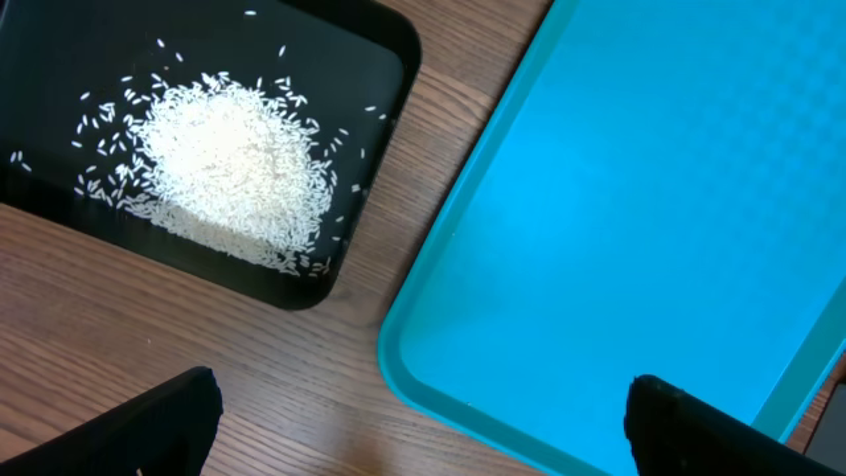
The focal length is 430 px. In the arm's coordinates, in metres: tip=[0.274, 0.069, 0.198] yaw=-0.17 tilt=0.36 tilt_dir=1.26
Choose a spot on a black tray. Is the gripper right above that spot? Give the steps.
Black tray: pixel (74, 44)
Going straight down, the gripper lands at: (407, 258)
Offset right in the picture ≈ -0.216 m
Offset up in the picture ≈ 0.140 m
Picture right, in the arm's axes = (cos(yaw), sin(yaw)) = (cos(-0.17), sin(-0.17)) = (0.986, -0.169)
Picture up, in the arm's axes = (-sin(yaw), cos(yaw)) = (0.169, 0.986)
Move = offset right × picture right + offset up × picture up = -0.216 × (0.986, -0.169) + 0.140 × (0.169, 0.986) = (-0.189, 0.175) m
Target = tip + move = (0.274, 0.069) + (-0.189, 0.175) = (0.085, 0.244) m
Length of the move = √((-0.189)² + 0.175²) = 0.258 m
Lined up (within 0.02 m)? 0.258 ≥ 0.02, so no
